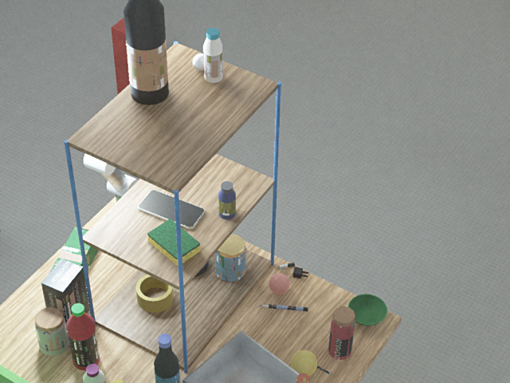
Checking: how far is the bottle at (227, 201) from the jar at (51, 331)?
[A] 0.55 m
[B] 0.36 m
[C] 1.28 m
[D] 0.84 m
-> [A] 0.55 m
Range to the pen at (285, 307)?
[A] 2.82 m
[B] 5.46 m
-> [A] 2.82 m
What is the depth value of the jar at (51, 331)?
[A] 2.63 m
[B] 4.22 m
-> [A] 2.63 m
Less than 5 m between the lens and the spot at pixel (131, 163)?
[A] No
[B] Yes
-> [B] Yes
